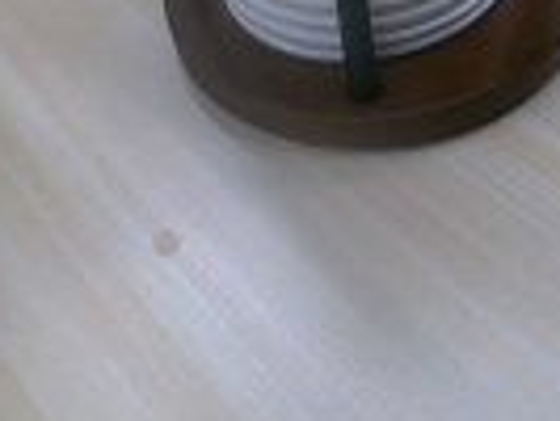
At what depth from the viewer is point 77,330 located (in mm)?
194

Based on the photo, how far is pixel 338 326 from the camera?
0.609 feet

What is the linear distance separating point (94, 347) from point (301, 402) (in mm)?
45

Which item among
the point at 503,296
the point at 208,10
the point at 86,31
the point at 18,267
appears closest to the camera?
the point at 503,296

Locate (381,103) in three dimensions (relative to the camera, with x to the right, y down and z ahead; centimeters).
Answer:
(2.2, -2.4, 20.1)

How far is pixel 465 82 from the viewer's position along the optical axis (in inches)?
7.95

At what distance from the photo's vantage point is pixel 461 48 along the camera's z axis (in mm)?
207

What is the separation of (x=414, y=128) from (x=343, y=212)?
0.080 ft

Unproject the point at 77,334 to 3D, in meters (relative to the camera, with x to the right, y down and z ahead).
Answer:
(-0.043, 0.026, 0.193)

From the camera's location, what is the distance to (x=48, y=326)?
19.6 cm

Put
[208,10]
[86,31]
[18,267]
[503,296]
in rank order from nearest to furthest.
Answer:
1. [503,296]
2. [18,267]
3. [208,10]
4. [86,31]

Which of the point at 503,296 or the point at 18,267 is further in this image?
the point at 18,267

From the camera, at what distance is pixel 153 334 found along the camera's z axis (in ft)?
0.63

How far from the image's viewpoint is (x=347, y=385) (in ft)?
0.58

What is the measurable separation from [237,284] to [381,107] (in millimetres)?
49

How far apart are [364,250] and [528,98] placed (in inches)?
2.10

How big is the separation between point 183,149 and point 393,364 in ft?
0.24

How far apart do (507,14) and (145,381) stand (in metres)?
0.12

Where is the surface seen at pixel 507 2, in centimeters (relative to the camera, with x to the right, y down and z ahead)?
(5.3, -4.9, 21.3)

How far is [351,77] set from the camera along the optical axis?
197mm

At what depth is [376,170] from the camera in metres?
0.20

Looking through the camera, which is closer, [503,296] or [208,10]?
[503,296]
